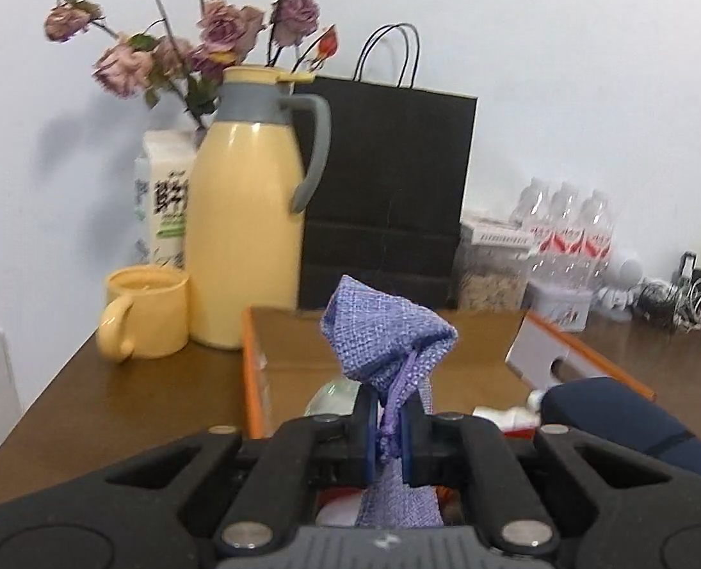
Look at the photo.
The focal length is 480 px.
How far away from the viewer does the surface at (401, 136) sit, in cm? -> ~62.6 cm.
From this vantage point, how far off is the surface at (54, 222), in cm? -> ~71.9 cm.
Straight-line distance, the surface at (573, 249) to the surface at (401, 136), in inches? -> ~14.4 in.
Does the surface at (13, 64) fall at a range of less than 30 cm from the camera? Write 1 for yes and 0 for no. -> 0
